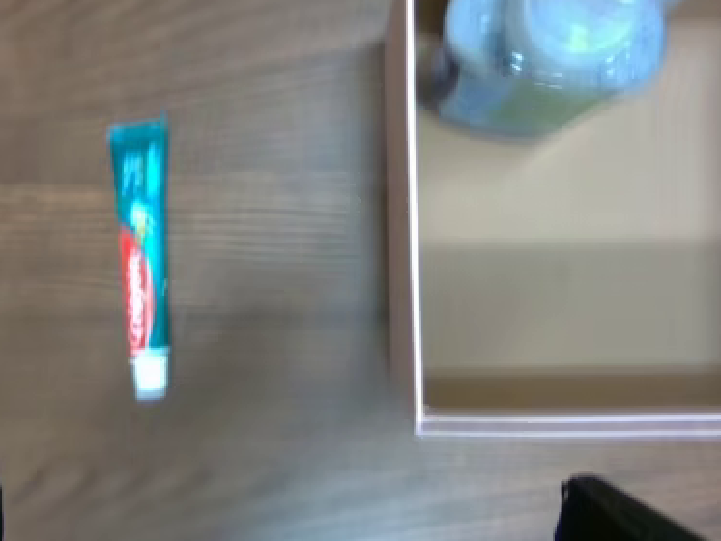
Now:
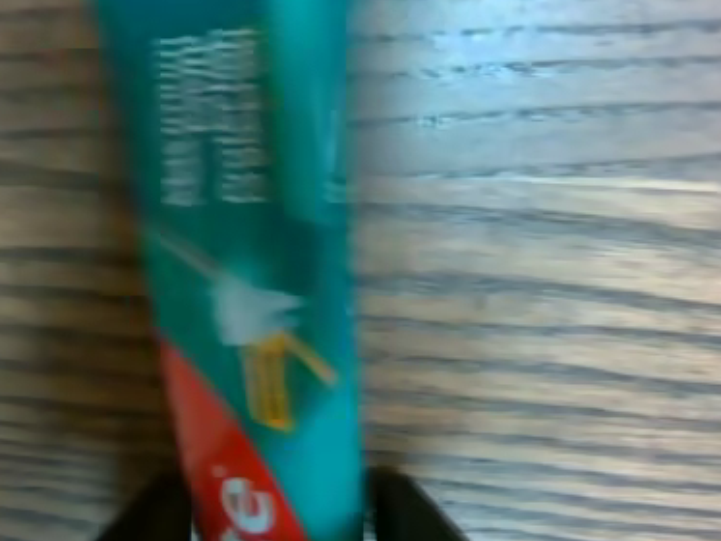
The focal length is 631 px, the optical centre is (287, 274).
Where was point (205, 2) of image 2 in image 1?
[141, 143]
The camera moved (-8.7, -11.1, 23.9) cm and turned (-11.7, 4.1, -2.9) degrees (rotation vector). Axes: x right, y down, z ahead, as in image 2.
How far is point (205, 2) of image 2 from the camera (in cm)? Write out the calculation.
Match in image 1: (141, 143)
Lens distortion: small
With the camera's turn undone = (141, 143) rotated by (11.7, -4.1, 2.9) degrees = (91, -13)
Shift in x = 91 - 205 = -114 px
Pixels from centre = 91 - 287 = -196 px
Depth = (focal length * move right - pixels from centre * move ahead) / shift = (631 * (-8.7) - (-196) * 23.9) / (-114) = (-5489.7 - (-4684.4)) / (-114) = -805.3 / (-114) = 7.1 cm
